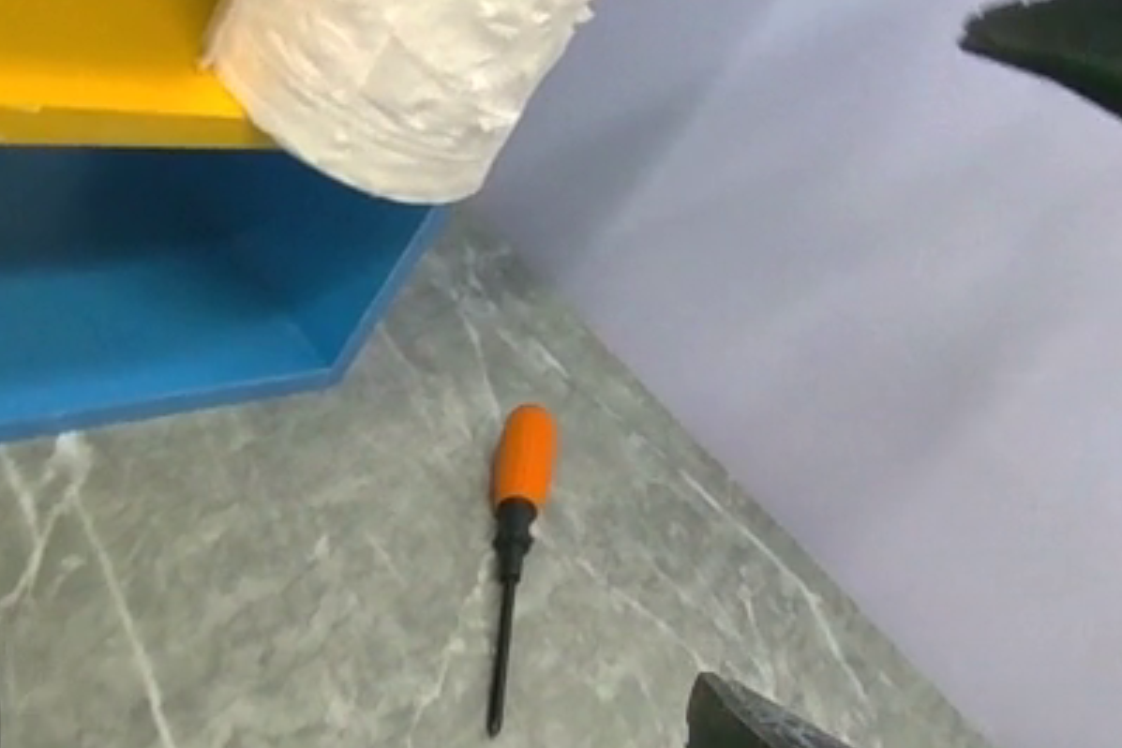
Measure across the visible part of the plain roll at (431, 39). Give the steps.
Physical span ≈ 11.0 cm
Opposite edges: (209, 39), (569, 39)
Span in pixels = 569 − 209 = 360 px
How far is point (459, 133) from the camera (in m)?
0.37
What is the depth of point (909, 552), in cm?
66.0
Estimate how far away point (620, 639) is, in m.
0.54
